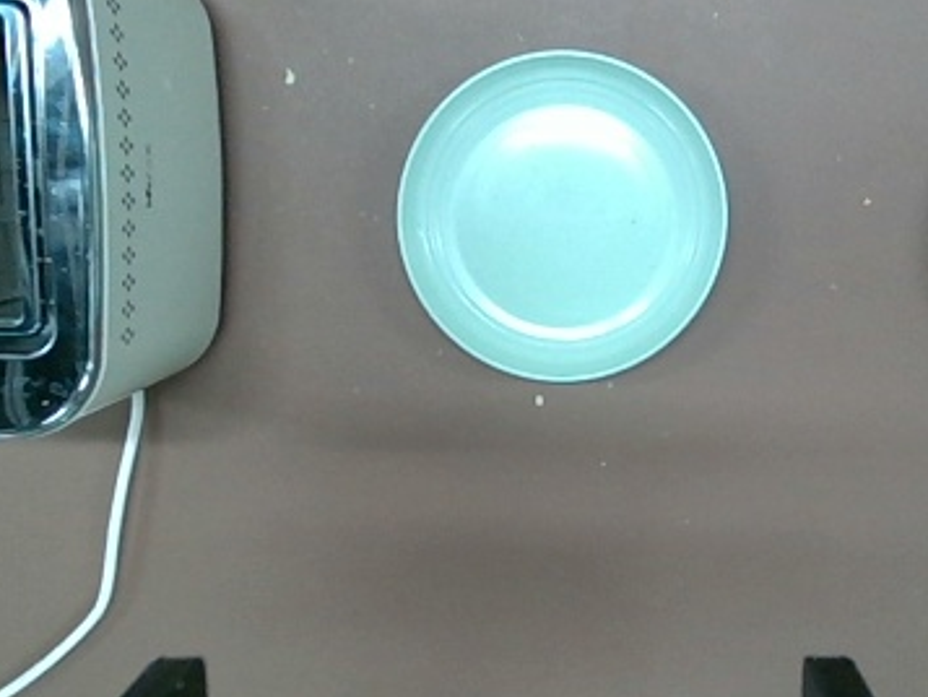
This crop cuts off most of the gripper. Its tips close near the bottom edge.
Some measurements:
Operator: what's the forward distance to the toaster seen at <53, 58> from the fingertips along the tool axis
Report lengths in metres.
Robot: The toaster seen at <53, 58> lies ahead of the gripper tips, along the gripper axis, by 0.293 m.
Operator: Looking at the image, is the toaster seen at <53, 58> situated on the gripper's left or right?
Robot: To center on the toaster seen at <53, 58>, the arm must translate left.
